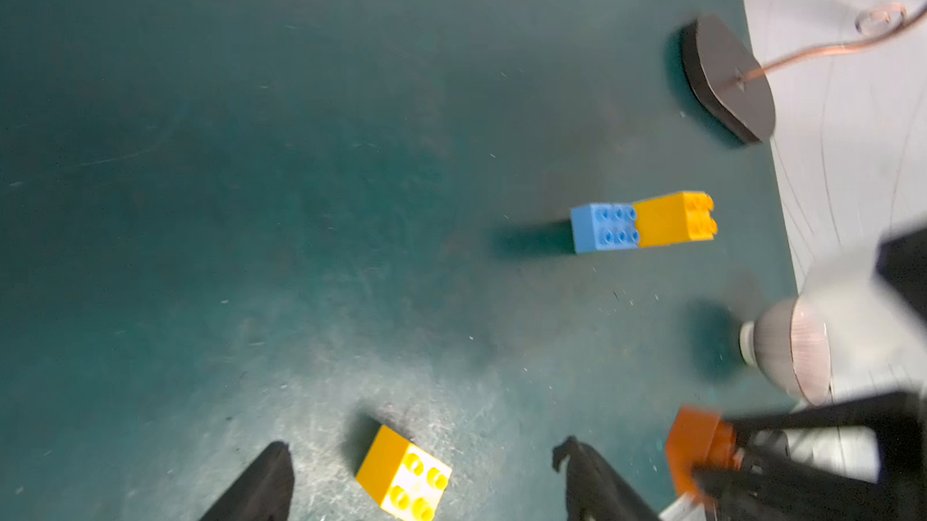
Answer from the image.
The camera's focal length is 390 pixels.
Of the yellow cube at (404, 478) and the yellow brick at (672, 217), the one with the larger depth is the yellow brick.
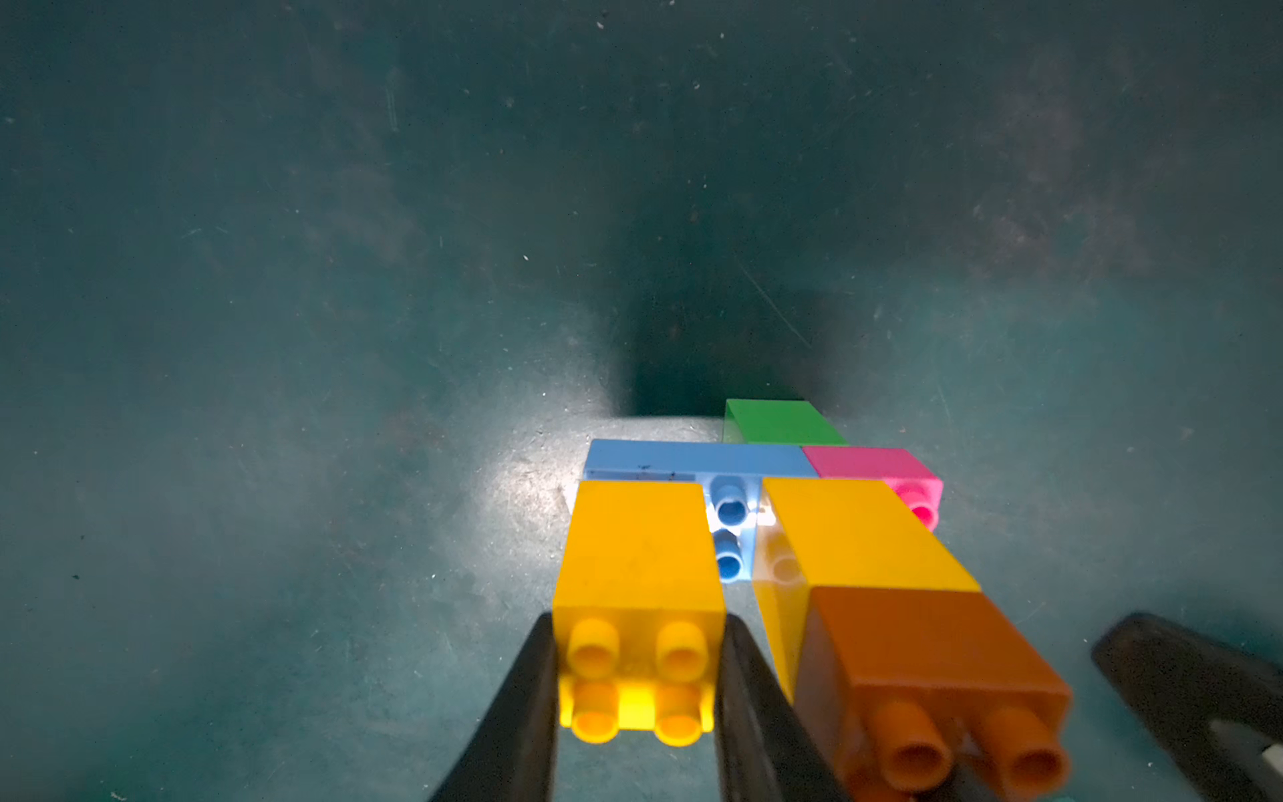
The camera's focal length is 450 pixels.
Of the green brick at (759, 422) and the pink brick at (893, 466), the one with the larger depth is the green brick.
